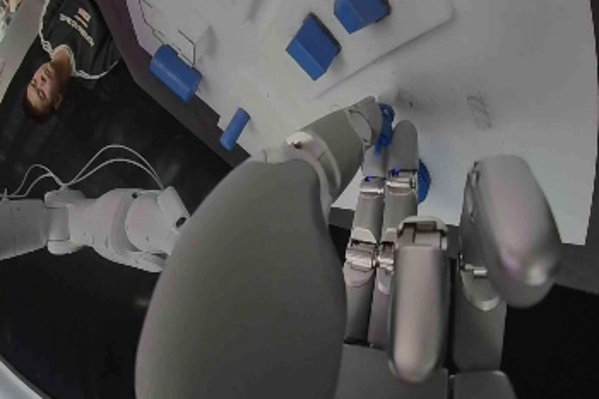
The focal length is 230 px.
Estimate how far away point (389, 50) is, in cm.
9.5
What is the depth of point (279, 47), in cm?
13.1
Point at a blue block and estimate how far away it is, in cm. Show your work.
Pixel: (312, 48)
Edges: (298, 31), (329, 63)
Span in pixels = √((329 - 298)² + (63 - 31)²) = 45 px
Actual span ≈ 2.0 cm
Distance from the camera = focal length · actual span / span in pixels = 230 · 2.0 / 45 = 10.2 cm
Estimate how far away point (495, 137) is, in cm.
10.5
